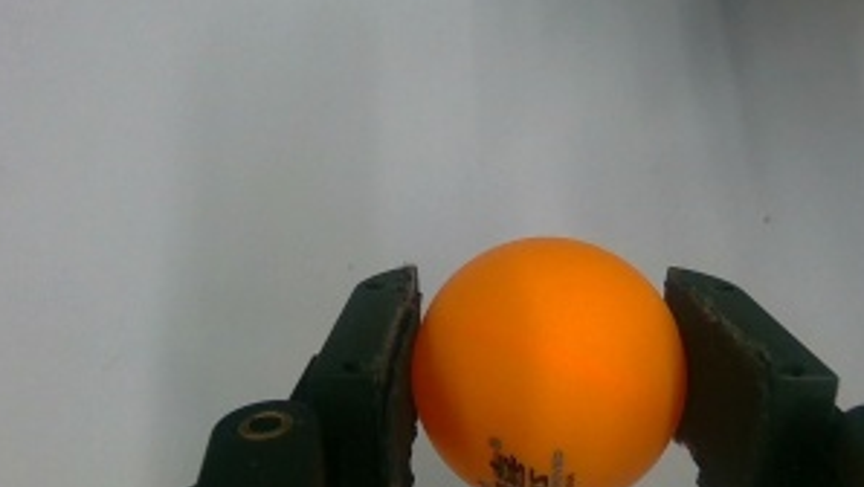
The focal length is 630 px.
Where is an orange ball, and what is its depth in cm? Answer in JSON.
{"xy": [549, 372], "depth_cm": 7.1}
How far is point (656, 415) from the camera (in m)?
0.075
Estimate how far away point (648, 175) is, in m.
0.211
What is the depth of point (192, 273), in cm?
22.5
